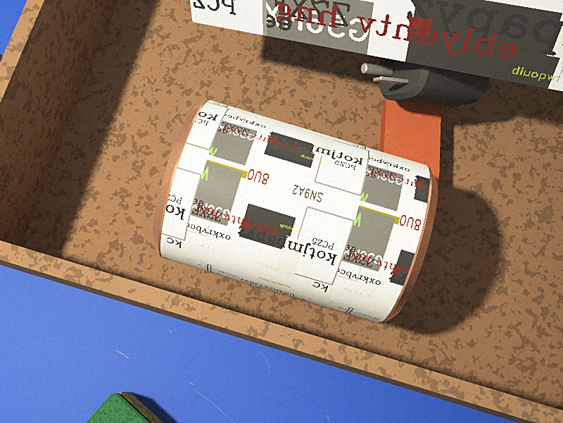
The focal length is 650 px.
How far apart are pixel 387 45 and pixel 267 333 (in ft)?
0.438

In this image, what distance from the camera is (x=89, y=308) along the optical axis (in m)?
0.334

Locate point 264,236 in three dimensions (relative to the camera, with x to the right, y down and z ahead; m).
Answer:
(-0.007, 0.010, 0.259)

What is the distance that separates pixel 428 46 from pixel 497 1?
0.034 meters

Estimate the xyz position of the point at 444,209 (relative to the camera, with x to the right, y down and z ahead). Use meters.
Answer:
(0.086, -0.001, 0.343)

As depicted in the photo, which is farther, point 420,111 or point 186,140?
point 420,111

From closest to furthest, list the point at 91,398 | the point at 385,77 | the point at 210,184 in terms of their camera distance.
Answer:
1. the point at 210,184
2. the point at 385,77
3. the point at 91,398

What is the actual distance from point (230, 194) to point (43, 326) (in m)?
0.143

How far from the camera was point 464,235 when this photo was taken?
1.113ft

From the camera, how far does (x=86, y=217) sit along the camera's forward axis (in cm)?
34.2

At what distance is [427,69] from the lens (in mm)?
291

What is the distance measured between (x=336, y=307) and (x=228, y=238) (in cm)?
5.8

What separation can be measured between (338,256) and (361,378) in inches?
3.78

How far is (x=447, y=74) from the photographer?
0.974 feet

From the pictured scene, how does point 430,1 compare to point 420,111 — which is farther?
point 420,111

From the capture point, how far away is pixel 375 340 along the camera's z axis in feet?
1.072

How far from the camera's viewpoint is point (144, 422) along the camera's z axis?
295mm

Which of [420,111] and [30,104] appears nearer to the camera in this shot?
[30,104]

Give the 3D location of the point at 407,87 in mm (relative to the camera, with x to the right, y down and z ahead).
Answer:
(59, -57, 301)

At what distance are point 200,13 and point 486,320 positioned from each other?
0.206 m

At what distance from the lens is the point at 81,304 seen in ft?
1.097

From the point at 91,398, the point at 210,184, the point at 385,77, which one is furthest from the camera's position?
the point at 91,398

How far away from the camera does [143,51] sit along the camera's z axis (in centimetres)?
36.5
